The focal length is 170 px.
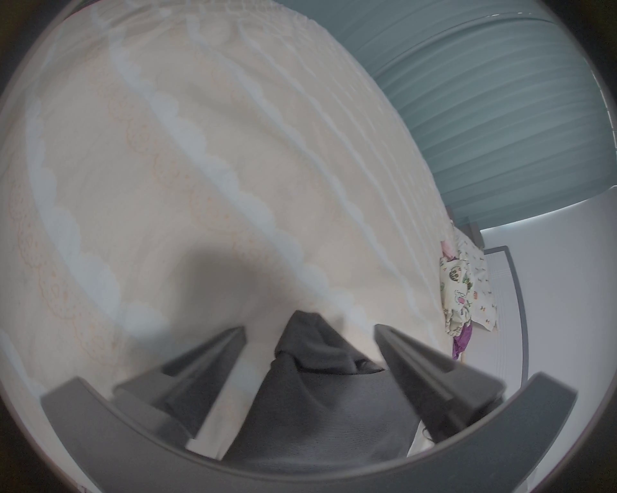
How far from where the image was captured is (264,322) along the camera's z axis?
79 millimetres

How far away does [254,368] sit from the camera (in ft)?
0.227

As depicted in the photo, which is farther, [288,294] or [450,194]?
[450,194]

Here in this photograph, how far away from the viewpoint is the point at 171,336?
0.168ft

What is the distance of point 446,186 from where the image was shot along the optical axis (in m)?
1.152

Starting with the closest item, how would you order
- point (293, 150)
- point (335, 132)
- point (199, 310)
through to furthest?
1. point (199, 310)
2. point (293, 150)
3. point (335, 132)

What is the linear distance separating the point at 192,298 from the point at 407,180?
42.4cm

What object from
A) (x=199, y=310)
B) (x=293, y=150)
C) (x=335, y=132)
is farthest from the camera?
(x=335, y=132)

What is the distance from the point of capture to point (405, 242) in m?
0.225

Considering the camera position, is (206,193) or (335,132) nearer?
(206,193)

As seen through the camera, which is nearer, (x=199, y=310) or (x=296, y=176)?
(x=199, y=310)

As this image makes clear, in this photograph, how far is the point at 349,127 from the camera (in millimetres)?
190

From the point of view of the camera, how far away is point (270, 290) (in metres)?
0.084

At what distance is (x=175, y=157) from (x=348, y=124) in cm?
21.3

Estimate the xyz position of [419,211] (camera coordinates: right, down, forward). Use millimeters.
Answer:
(257, -78, 335)

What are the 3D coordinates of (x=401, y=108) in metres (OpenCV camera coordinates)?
(0.712, -1.037, 0.920)

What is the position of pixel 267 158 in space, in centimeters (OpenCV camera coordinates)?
(-2.5, -5.6, 9.8)

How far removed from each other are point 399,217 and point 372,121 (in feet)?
0.695

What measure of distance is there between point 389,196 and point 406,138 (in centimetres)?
58.5

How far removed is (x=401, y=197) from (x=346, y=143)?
0.152 meters

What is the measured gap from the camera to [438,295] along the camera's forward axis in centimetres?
33.6

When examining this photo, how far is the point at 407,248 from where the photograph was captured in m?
0.225
